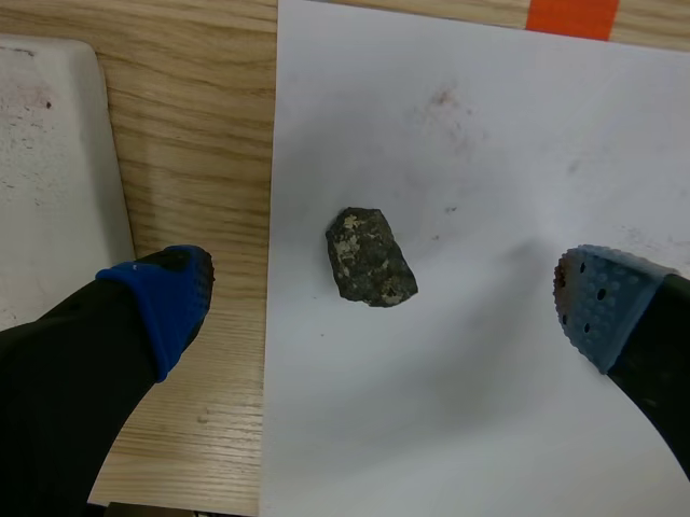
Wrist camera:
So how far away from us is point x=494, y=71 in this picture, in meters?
around 0.103 m

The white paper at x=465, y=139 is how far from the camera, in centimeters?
around 11.1 cm

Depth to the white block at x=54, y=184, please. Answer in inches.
around 4.2 in

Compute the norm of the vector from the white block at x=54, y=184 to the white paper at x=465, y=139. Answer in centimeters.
around 10.6 cm

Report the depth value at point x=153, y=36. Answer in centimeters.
around 10.2 cm

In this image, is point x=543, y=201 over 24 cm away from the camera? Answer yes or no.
no

